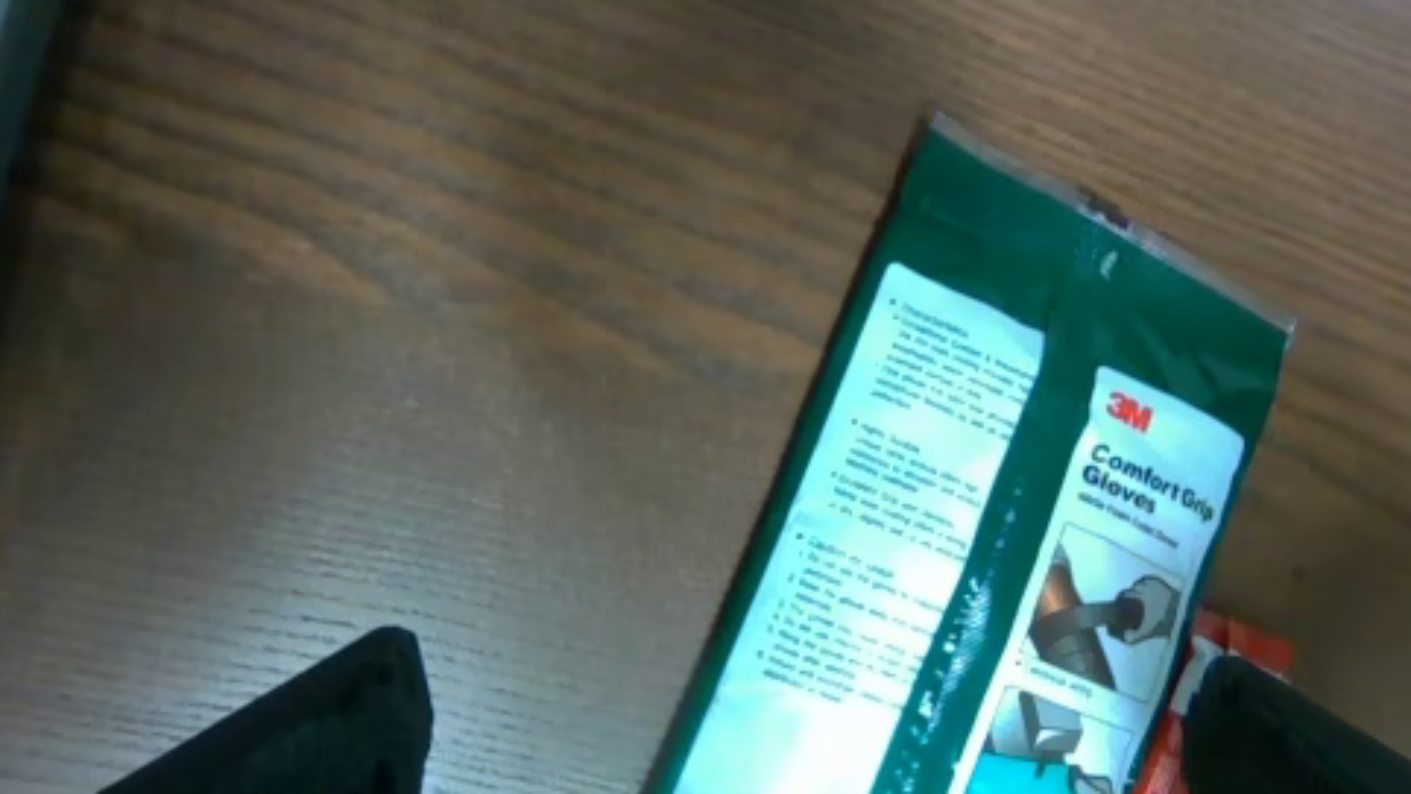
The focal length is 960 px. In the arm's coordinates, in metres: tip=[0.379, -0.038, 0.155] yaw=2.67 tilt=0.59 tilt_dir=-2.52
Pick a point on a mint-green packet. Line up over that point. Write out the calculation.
Mint-green packet: at (920, 716)
Going straight down, the gripper lands at: (614, 532)
Error right in the picture ≈ 0.080 m
Error up in the picture ≈ -0.049 m
Picture right, in the arm's axes = (cos(yaw), sin(yaw)) = (cos(2.67), sin(2.67)) = (-0.891, 0.454)
Picture up, in the arm's axes = (-sin(yaw), cos(yaw)) = (-0.454, -0.891)
Move = error right × picture right + error up × picture up = 0.080 × (-0.891, 0.454) + (-0.049) × (-0.454, -0.891) = (-0.049, 0.080) m
Goal = tip + move = (0.379, -0.038) + (-0.049, 0.080) = (0.330, 0.042) m
Length of the move = √((-0.049)² + 0.080²) = 0.094 m
Lined up before the move (within 0.02 m)? 0.094 ≥ 0.02, so no
